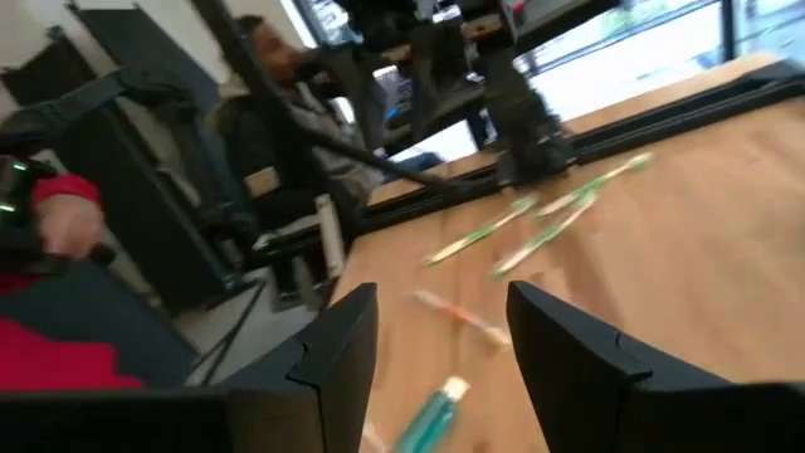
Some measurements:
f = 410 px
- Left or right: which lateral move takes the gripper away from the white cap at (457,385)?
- left
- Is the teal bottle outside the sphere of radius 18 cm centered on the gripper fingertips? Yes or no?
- yes
